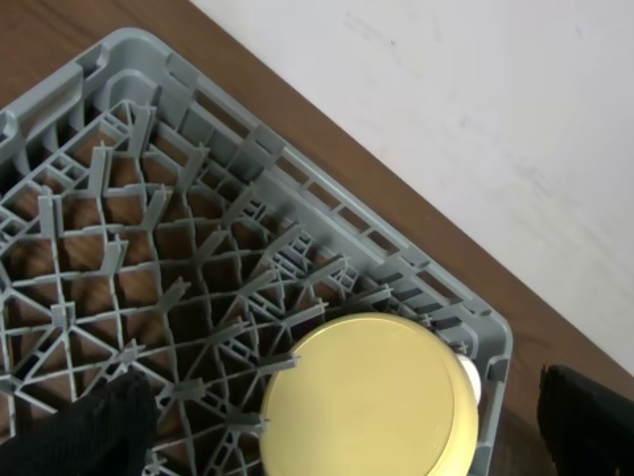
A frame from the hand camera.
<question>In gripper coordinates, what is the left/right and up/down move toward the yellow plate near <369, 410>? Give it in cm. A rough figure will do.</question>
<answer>2 cm right, 20 cm down.</answer>
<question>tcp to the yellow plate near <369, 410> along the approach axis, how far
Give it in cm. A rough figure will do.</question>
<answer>About 17 cm.</answer>
